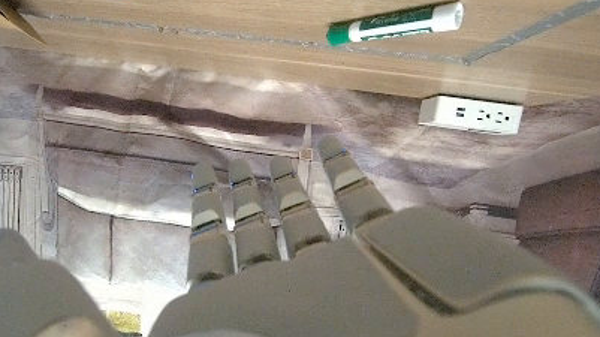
The whole marker located at (395,20) lies at roughly 12.3 inches from the camera.
The spot at pixel (588,247) lies at roughly 26.9 inches from the camera.
The spot at pixel (493,155) lies at roughly 28.4 inches from the camera.
